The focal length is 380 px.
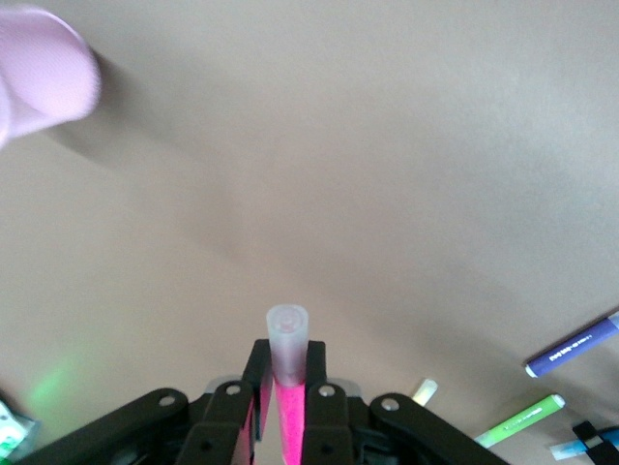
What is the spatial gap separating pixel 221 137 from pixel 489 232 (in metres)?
0.25

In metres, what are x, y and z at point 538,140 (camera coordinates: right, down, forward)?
(0.179, -0.076, 0.295)

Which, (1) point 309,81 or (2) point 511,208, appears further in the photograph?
(2) point 511,208

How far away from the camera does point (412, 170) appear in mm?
317

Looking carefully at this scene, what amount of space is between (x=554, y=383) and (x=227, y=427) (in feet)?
1.50

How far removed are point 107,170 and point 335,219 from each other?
214 mm

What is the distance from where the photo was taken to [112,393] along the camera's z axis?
50.5cm

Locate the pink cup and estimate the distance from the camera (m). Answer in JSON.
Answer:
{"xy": [39, 82], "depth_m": 0.303}

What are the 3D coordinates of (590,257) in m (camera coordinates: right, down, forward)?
(0.256, 0.019, 0.341)

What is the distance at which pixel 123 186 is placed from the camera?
1.146 ft

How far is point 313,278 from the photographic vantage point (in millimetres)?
382

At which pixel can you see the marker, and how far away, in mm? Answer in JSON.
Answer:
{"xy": [288, 427], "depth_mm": 164}

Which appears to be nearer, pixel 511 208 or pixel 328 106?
pixel 328 106

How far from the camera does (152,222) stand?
0.37 metres

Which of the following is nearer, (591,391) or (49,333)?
(591,391)

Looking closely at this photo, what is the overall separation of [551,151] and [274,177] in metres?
0.23

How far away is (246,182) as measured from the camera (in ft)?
1.10

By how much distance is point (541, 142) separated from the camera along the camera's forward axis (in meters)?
0.30

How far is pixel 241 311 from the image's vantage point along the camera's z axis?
0.41 metres
